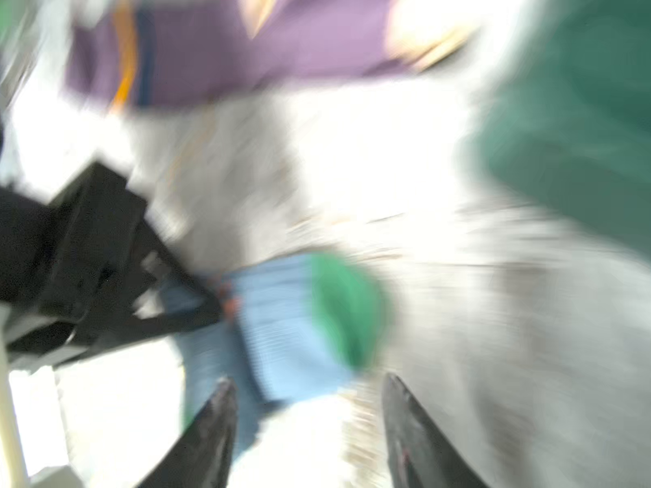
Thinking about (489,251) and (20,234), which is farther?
(489,251)

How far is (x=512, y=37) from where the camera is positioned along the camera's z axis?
23.4 centimetres

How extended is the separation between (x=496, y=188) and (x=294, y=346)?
184 mm

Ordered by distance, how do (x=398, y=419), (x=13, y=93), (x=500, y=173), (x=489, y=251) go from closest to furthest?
(x=398, y=419)
(x=500, y=173)
(x=489, y=251)
(x=13, y=93)

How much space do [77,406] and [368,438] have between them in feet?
0.682

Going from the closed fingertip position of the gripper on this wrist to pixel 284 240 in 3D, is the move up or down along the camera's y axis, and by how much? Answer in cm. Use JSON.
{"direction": "up", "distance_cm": 5.1}

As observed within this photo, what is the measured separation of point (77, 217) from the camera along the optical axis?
0.327 ft

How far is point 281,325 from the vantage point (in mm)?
190

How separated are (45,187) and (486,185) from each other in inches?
14.16

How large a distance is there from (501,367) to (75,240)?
9.67 inches

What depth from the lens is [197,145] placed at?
22.3 cm

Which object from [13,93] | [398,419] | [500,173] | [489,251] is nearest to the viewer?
[398,419]

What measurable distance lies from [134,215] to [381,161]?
17.1 cm

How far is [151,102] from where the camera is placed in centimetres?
22.6

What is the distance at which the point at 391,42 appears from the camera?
0.222 meters

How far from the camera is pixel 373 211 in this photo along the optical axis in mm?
212

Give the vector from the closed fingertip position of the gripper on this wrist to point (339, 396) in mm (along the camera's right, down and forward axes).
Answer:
(15, 49, 95)

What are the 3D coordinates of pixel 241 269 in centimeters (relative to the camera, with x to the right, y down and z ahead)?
(-6.4, 1.8, 20.6)

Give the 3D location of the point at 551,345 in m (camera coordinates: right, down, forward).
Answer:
(0.152, 0.064, 0.196)

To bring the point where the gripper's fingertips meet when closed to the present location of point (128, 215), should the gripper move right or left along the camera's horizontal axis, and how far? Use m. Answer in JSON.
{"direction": "left", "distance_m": 0.082}

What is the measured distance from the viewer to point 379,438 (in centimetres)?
18.6

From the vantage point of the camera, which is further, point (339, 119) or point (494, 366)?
point (339, 119)

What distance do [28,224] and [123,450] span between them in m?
0.167

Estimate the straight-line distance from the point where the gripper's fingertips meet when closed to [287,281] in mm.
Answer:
107

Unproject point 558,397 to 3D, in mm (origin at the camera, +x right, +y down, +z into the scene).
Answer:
(151, 94, 190)

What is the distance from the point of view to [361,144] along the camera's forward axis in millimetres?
221

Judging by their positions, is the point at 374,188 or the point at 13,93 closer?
the point at 374,188
